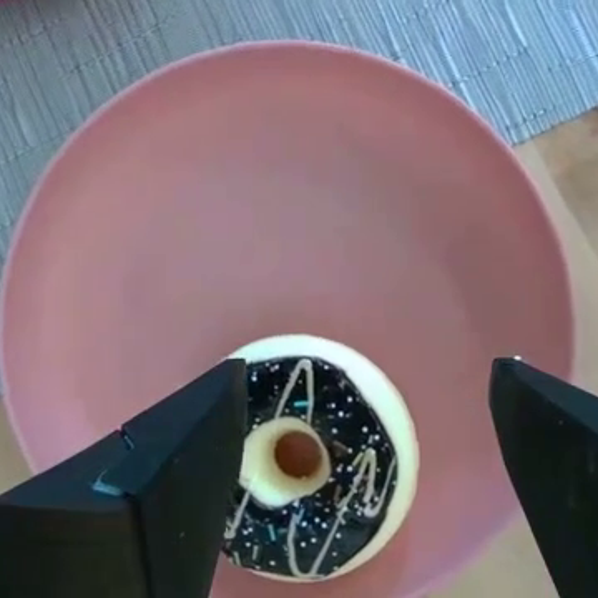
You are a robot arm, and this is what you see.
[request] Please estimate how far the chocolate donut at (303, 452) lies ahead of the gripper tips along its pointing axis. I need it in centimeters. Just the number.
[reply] 5.7
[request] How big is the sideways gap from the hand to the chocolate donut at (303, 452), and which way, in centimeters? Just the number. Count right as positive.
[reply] -2.0
